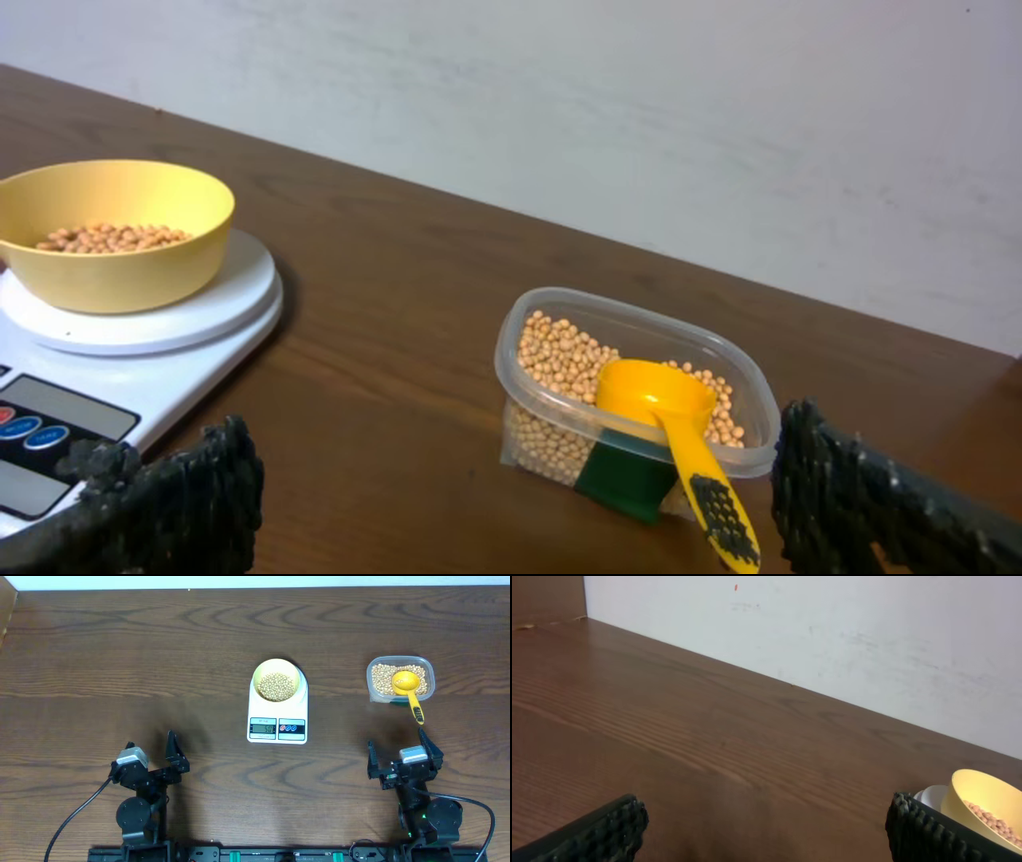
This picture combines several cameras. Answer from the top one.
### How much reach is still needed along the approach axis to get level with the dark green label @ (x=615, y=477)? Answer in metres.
0.139 m

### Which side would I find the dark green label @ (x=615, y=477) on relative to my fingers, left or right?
Right

